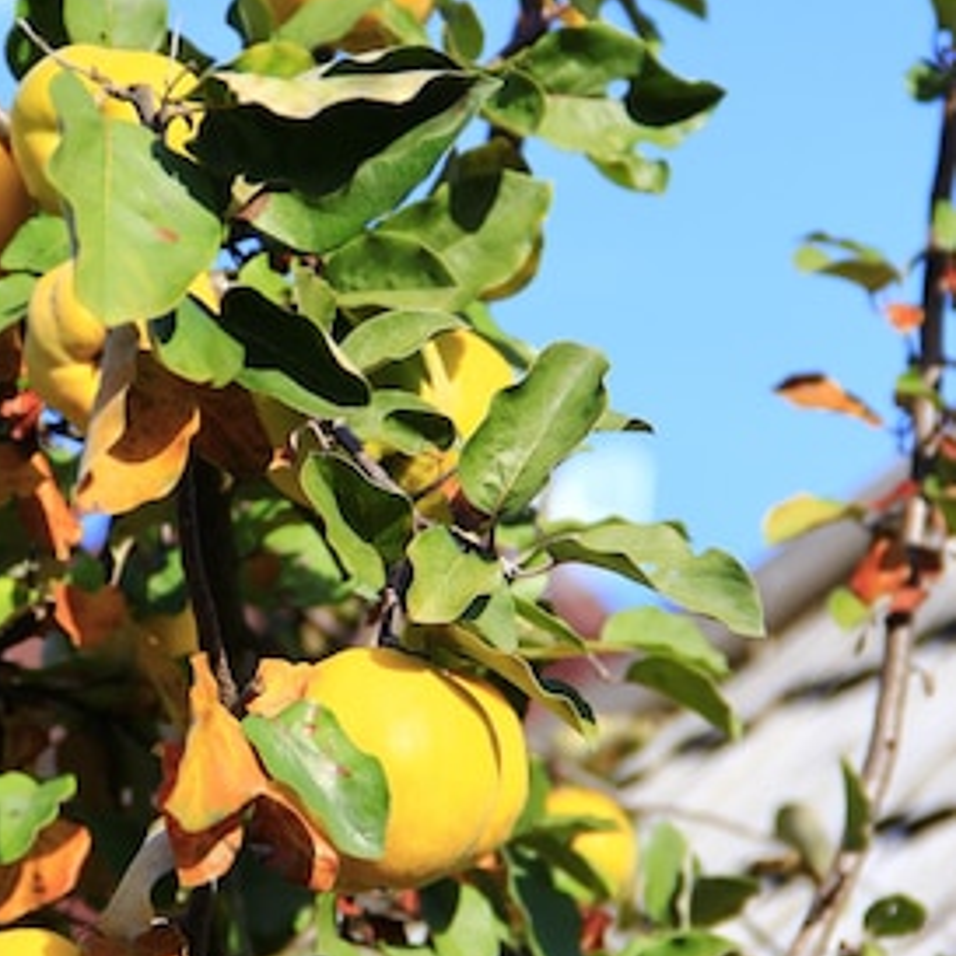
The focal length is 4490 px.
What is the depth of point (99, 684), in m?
1.965
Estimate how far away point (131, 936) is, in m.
1.515
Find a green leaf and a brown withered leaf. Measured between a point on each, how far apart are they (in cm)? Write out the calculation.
Green leaf: pixel (127, 211), depth: about 143.2 cm
Brown withered leaf: pixel (138, 439), depth: about 150.5 cm
Offset across the image: about 7.1 cm
Depth offset = 150.5 - 143.2 = 7.3 cm
Distance = sqrt(offset across the image^2 + depth offset^2) = sqrt(7.1^2 + 7.3^2) = 10.2 cm
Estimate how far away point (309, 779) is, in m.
1.469
